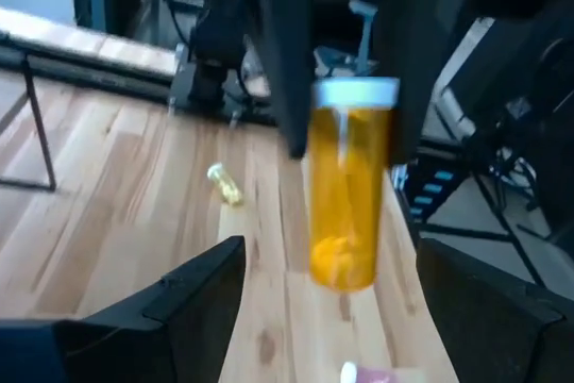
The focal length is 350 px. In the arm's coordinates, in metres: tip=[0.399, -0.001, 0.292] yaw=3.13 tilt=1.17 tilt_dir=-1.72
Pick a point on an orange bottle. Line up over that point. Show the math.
Orange bottle: pixel (344, 182)
Where the gripper would land: (339, 254)
Error right in the image ≈ -0.006 m
Error up in the image ≈ 0.010 m
Image right, in the arm's axes = (cos(yaw), sin(yaw)) = (cos(3.13), sin(3.13)) = (-1.000, 0.012)
Image up, in the arm's axes = (-sin(yaw), cos(yaw)) = (-0.012, -1.000)
Move = error right * image right + error up * image up = -0.006 * (-1.000, 0.012) + 0.010 * (-0.012, -1.000) = (0.006, -0.010) m
Target = tip + move = (0.399, -0.001) + (0.006, -0.010) = (0.405, -0.011) m
Distance to move = sqrt(0.006^2 + (-0.010)^2) = 0.012 m
Lined up before moving (within 0.02 m)? 0.012 < 0.02, so yes
